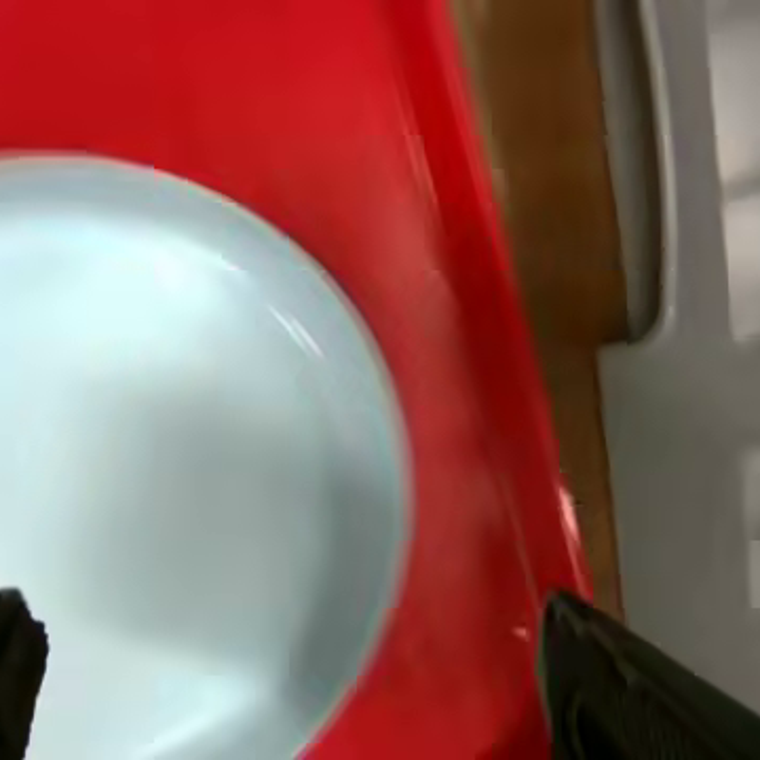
**Question:** Moving forward 5.6 in along where it's aimed, does the hand stay short of the plate at pixel <36, 444>?
**Answer:** No

**Question:** Looking at the image, does the plate at pixel <36, 444> sit to the right of the end effector?
**Answer:** No

